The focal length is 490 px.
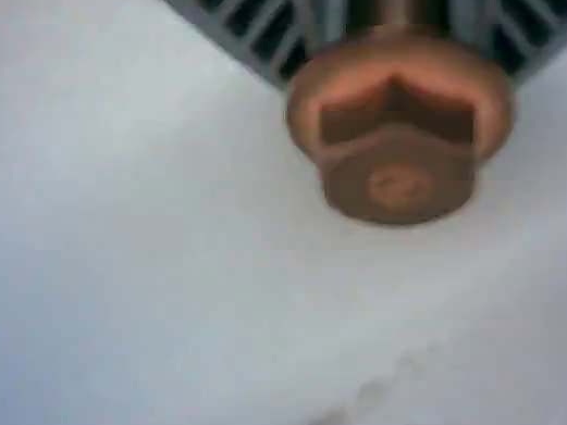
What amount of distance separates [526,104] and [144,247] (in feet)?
0.308

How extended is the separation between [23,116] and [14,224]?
0.030 m

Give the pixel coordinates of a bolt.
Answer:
[396,139]

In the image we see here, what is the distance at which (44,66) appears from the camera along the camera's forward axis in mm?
103

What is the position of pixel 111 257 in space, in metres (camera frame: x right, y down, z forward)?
(-0.045, 0.012, 0.127)

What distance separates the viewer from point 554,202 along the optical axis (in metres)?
0.118

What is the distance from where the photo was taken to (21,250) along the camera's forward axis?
0.417ft

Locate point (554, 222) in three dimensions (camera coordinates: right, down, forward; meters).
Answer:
(0.064, 0.002, 0.121)

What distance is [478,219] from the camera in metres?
0.121

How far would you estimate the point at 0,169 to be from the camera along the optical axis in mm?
115

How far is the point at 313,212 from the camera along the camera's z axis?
0.395 ft

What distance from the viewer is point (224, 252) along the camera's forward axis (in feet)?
0.416

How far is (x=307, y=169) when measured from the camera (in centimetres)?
11.4
